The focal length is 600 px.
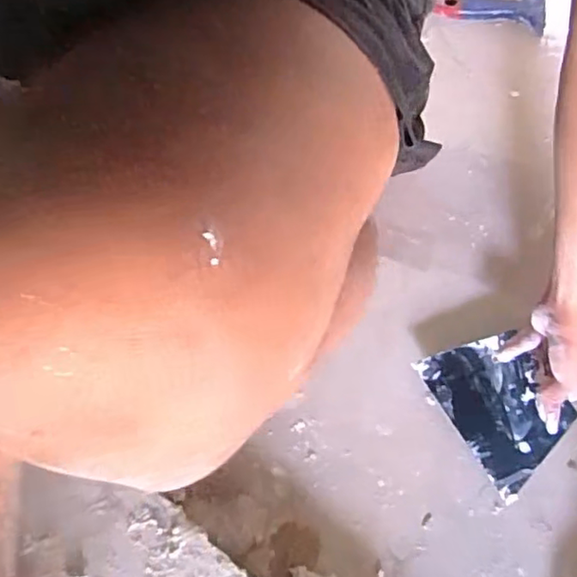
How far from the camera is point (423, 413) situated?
20.87 inches

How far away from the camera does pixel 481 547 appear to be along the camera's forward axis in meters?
0.50

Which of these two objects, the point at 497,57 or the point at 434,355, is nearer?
the point at 434,355

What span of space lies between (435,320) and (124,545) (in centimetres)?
32.5

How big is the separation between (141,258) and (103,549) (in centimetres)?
41.5

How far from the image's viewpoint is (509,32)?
636 mm

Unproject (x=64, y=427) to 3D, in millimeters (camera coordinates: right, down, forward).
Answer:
(-58, 37, 166)

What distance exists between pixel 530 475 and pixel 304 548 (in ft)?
0.67

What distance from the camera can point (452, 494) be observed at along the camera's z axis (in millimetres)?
509

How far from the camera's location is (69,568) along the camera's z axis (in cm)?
49.1

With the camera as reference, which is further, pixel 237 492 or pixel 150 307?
pixel 237 492

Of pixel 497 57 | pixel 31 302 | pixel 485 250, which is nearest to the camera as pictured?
pixel 31 302

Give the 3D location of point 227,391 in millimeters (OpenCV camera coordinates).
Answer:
(-17, 28, 169)

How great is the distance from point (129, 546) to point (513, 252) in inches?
16.58

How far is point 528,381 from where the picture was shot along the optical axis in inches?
20.30

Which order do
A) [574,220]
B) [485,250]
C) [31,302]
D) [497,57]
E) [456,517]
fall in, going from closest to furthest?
[31,302], [574,220], [456,517], [485,250], [497,57]

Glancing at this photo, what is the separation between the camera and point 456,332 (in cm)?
54.6

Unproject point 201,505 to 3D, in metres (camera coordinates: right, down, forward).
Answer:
(-0.074, 0.188, 0.531)

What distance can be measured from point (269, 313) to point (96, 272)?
4.8 cm

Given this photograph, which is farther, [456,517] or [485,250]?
[485,250]

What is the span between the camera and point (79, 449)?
6.77 inches

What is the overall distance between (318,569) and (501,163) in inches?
16.75

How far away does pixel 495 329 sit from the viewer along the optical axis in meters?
0.53
